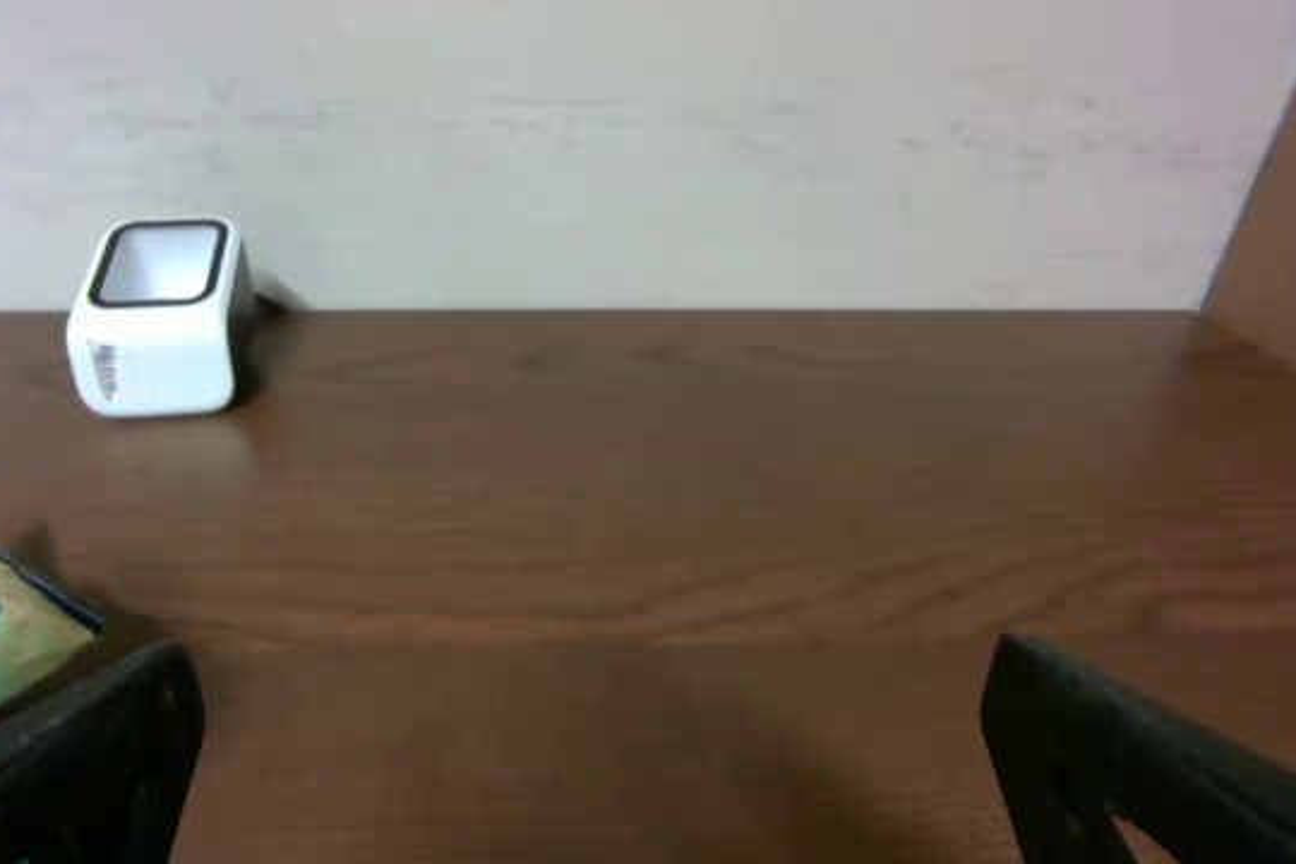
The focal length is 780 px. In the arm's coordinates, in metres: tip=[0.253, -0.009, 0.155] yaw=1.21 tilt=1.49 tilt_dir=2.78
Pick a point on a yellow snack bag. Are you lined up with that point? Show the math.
Yellow snack bag: pixel (1, 634)
Where the gripper would land if it went straight down: below the picture
Offset right in the picture ~ -0.188 m
Offset up in the picture ~ 0.117 m
Picture right, in the arm's axes = (cos(yaw), sin(yaw)) = (cos(1.21), sin(1.21)) = (0.353, 0.936)
Picture up, in the arm's axes = (-sin(yaw), cos(yaw)) = (-0.936, 0.353)
Move = offset right * picture right + offset up * picture up = -0.188 * (0.353, 0.936) + 0.117 * (-0.936, 0.353) = (-0.176, -0.135) m
Goal = tip + move = (0.253, -0.009) + (-0.176, -0.135) = (0.077, -0.144) m
Length of the move = sqrt((-0.176)**2 + (-0.135)**2) = 0.222 m
Lined up (within 0.02 m)? 0.222 >= 0.02, so no
